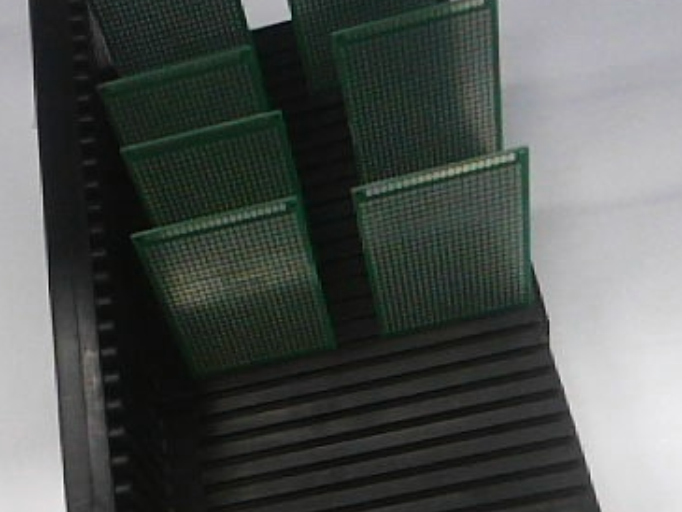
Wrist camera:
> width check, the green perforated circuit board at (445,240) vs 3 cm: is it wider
yes
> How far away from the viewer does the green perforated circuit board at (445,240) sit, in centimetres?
32.8
